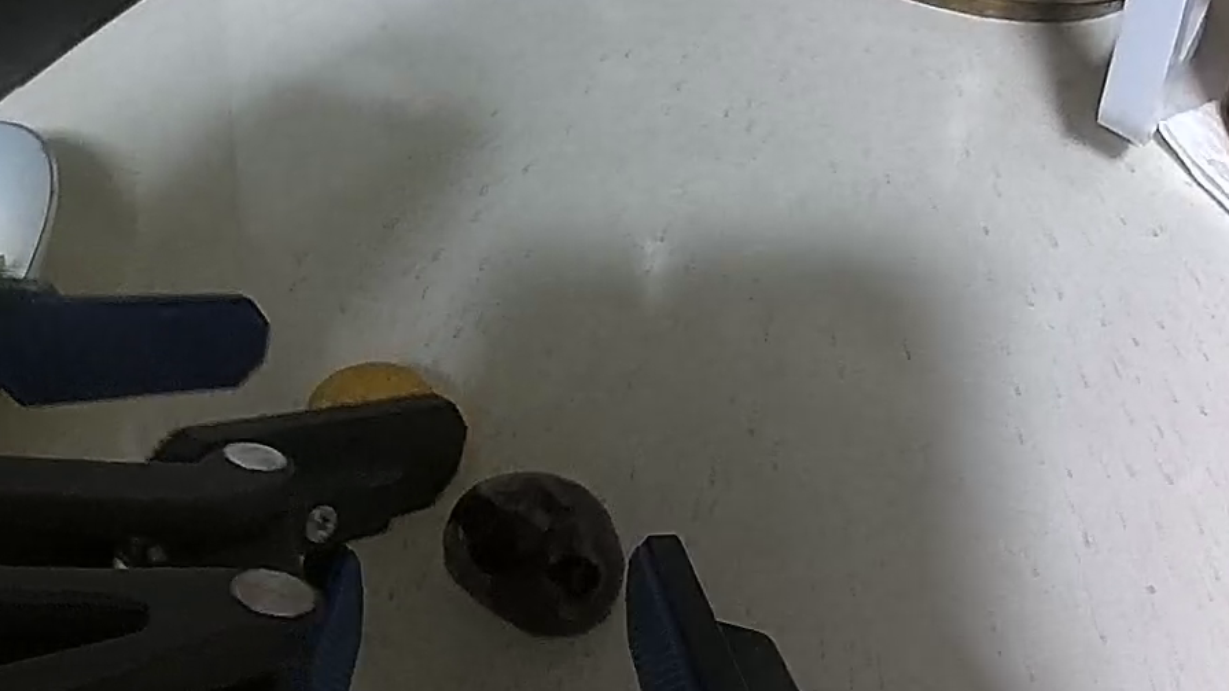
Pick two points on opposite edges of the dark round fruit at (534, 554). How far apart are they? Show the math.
True size ~ 2.5 cm
Edges: (500, 615), (575, 484)
Size in the image = sqrt((575 - 500)**2 + (615 - 484)**2) = 151 px
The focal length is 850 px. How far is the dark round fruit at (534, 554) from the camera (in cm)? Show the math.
Distance from the camera = focal length * true size / size in the image = 850 * 2.5 / 151 = 14.1 cm
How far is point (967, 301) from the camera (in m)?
0.158
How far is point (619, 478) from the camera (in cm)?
15.6
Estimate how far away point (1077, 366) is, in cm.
14.2
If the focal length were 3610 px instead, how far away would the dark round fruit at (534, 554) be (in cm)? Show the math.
Distance from the camera = focal length * true size / size in the image = 3610 * 2.5 / 151 = 59.8 cm
